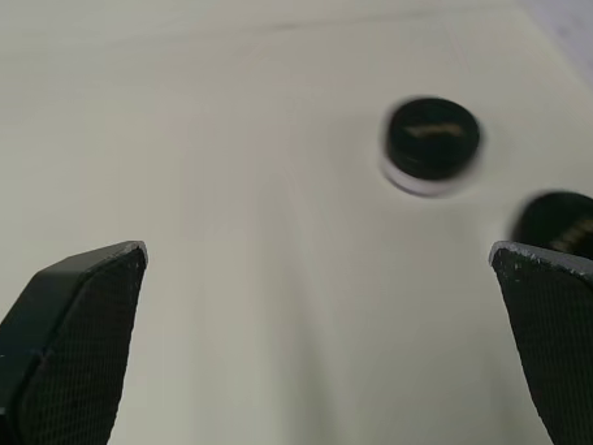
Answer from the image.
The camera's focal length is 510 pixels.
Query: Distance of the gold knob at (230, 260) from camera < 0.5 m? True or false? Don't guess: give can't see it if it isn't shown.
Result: can't see it
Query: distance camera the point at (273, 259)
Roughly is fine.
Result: 0.26 m
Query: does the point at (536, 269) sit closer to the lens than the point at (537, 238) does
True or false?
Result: true
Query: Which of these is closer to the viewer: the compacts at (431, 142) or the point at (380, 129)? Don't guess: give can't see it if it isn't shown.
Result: the compacts at (431, 142)
